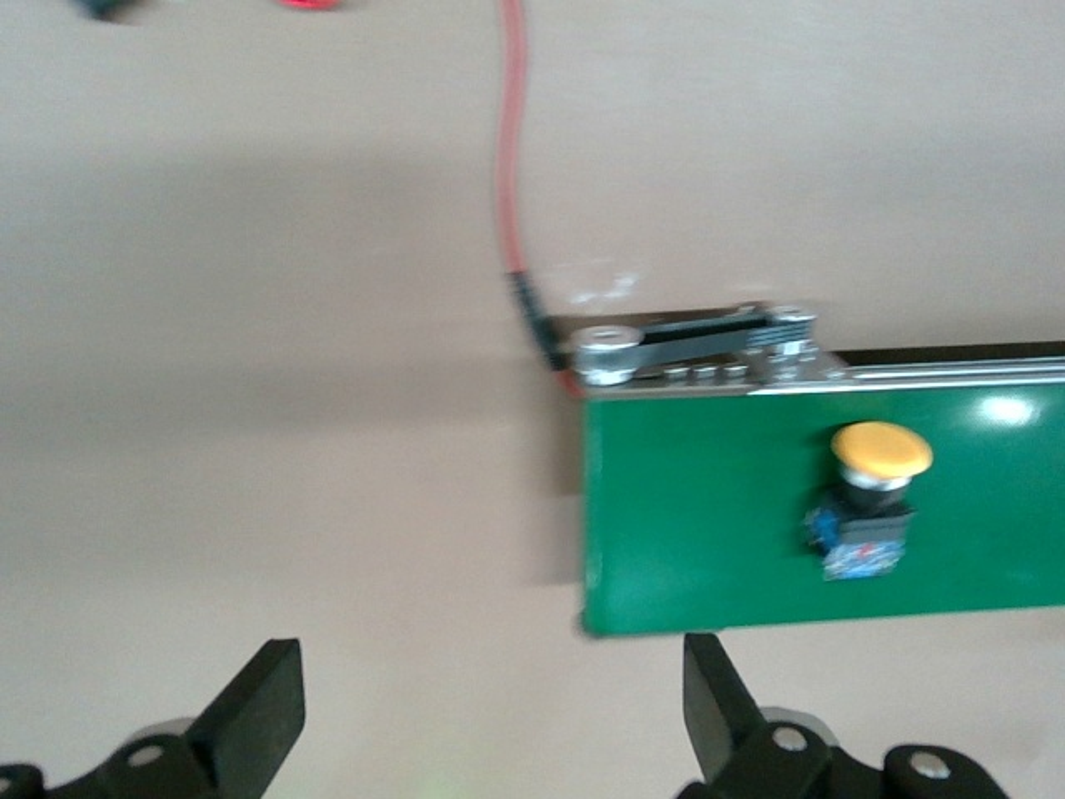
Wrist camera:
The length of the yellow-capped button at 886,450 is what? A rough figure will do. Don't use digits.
five centimetres

